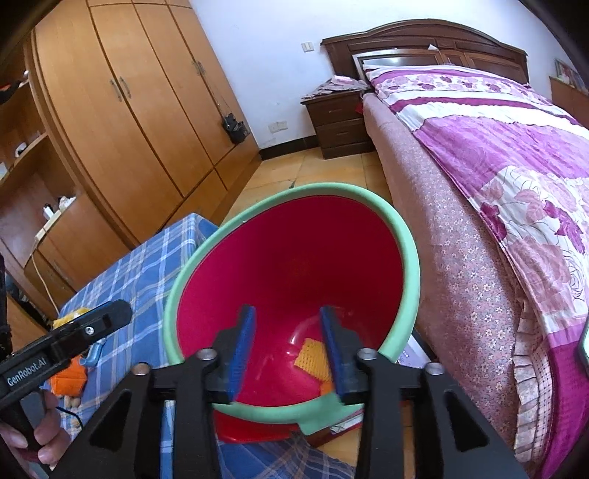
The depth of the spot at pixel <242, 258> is 30 cm.
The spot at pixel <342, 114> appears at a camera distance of 142 cm.
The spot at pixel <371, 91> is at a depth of 129 cm.
